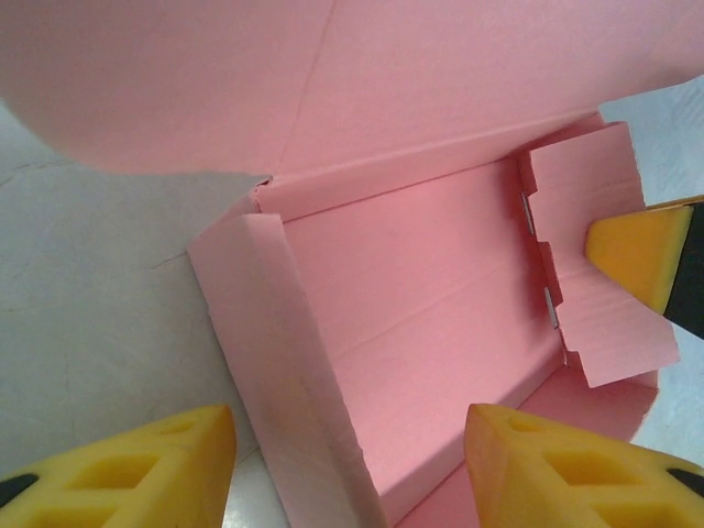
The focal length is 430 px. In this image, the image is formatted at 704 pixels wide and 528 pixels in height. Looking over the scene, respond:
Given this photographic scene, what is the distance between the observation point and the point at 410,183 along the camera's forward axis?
14.7cm

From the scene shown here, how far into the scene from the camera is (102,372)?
9.3 centimetres

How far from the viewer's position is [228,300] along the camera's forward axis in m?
0.092

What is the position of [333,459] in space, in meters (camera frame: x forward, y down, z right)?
(0.080, 0.036, -0.002)

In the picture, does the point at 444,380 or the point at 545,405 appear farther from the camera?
the point at 545,405

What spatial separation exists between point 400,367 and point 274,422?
0.058m

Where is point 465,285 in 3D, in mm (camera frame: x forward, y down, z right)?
(166, 8, 46)

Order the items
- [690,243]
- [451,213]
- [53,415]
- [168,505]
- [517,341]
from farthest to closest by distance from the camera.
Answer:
[517,341], [451,213], [690,243], [53,415], [168,505]

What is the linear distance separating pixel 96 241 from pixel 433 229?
0.353ft

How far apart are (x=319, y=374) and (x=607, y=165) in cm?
14.6

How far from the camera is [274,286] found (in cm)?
7.5

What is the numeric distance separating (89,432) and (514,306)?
0.158 m

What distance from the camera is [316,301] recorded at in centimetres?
12.6

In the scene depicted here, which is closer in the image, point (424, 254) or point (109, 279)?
point (109, 279)

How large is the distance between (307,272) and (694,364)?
334 millimetres

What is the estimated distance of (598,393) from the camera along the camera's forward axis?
18.5 cm

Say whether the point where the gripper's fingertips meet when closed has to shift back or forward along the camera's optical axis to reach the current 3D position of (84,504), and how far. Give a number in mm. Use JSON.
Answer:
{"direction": "back", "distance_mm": 35}

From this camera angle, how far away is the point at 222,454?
86mm

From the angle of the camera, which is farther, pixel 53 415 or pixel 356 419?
pixel 356 419

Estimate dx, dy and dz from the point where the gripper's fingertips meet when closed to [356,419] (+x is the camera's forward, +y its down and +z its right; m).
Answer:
(0.039, 0.012, 0.003)

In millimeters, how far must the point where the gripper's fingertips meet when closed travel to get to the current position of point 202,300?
47

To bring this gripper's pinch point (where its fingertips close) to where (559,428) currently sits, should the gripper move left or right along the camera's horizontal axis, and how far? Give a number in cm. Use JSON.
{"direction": "right", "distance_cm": 3.7}

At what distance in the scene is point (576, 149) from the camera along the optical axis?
16.4 centimetres

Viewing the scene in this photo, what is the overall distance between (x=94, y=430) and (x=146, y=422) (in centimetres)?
1.0

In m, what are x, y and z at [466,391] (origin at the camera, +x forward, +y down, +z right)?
(0.163, 0.047, 0.046)

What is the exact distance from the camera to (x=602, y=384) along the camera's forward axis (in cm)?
18.9

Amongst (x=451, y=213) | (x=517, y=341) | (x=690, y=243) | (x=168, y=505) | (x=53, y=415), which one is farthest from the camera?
(x=517, y=341)
